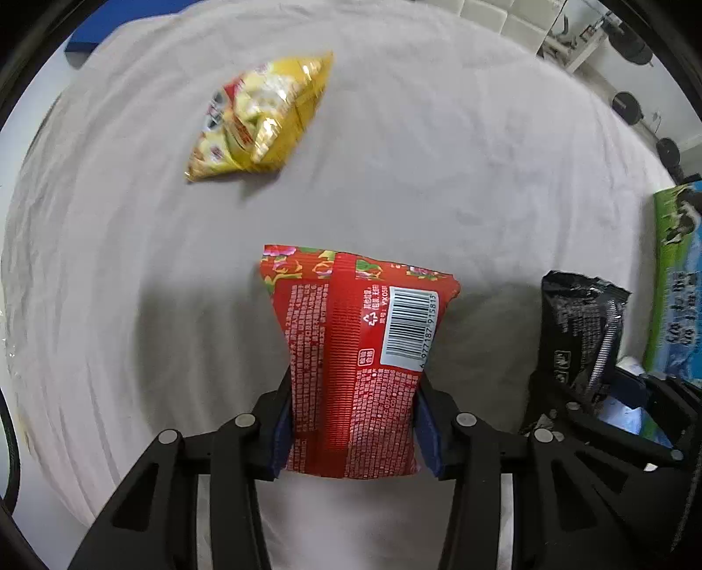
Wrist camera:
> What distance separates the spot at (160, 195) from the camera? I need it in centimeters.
Its depth is about 11.7 cm.
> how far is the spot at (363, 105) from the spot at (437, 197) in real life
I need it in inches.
Straight line: 2.6 in.
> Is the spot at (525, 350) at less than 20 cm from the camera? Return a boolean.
true
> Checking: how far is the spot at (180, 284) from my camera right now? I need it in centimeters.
It's about 11.8 cm away.
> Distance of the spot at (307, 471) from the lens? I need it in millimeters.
The depth is 91 mm.
